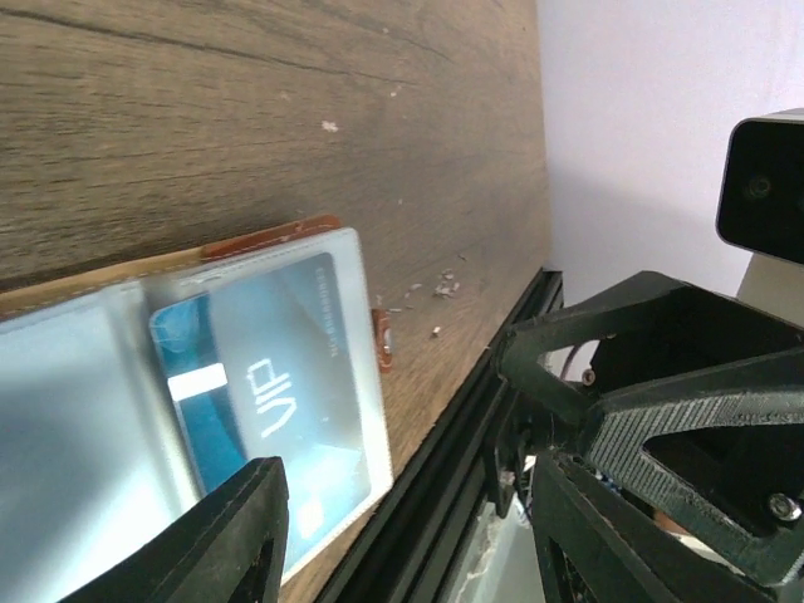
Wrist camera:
Prompt: depth from camera for the card holder at (148, 432)
Reply in plain English.
Response: The image puts the card holder at (148, 432) at a depth of 10.2 centimetres.

Prompt: how far to strafe and how far to raise or lower to aim at the card holder at (148, 432)
Reply in plain English.
Response: The alignment correction needed for the card holder at (148, 432) in the gripper's frame is 5.5 centimetres left and 0.4 centimetres up.

Prompt: Please give the three-axis offset from the jaws to the blue credit card at (253, 351). Reply in plain English.
Response: Seen from the gripper's frame, the fingertips reach the blue credit card at (253, 351) by moving 4.0 centimetres left, 0.8 centimetres up and 3.8 centimetres forward.

